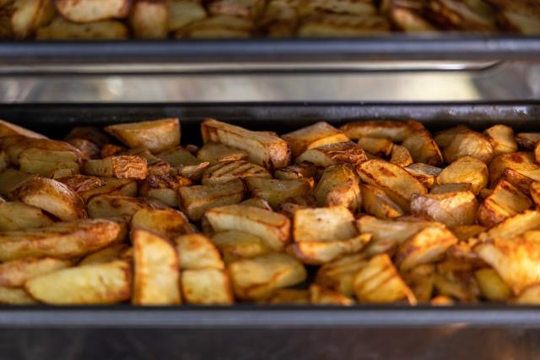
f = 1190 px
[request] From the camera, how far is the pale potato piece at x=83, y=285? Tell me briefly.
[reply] Its depth is about 71.0 cm.
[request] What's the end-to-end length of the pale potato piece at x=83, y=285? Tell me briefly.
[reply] It's 6.2 cm long.
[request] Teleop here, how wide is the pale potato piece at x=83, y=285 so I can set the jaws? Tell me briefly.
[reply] My estimate is 2.3 cm.
